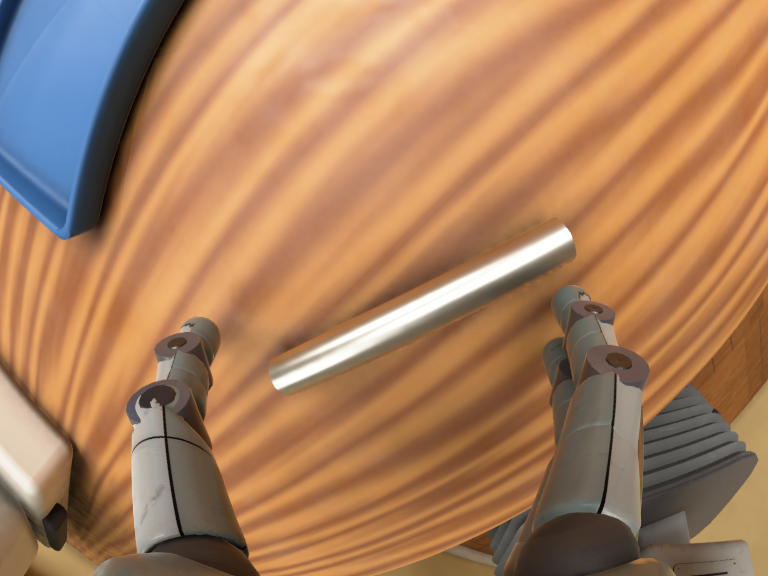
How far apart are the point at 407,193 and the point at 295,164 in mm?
47

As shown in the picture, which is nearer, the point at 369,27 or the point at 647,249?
the point at 369,27

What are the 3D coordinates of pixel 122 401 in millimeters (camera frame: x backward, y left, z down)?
(-180, 184, 80)

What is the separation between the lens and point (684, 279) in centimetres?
14.2

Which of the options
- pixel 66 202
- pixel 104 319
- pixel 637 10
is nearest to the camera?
pixel 637 10

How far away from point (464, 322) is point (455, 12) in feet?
0.446

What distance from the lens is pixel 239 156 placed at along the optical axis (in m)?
0.126

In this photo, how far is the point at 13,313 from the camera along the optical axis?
0.160m

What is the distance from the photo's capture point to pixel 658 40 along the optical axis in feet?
0.317

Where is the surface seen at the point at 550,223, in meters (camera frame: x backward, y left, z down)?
(-0.122, -0.066, -0.026)

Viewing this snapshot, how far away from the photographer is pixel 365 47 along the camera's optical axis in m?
0.110

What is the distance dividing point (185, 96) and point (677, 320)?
0.287 metres

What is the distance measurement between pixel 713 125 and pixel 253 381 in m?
0.294

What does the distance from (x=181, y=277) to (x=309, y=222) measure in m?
0.072

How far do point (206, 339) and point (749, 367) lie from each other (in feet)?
8.025

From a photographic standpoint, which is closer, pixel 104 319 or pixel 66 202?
pixel 66 202

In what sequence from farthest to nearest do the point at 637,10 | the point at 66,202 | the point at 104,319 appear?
the point at 104,319 > the point at 66,202 > the point at 637,10

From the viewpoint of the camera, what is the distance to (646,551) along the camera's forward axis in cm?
20.9

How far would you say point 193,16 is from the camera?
0.101m

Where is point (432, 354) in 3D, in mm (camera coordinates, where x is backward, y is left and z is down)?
(-158, -23, 32)

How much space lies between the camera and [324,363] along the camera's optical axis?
0.452ft

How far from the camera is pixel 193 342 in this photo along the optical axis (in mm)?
103
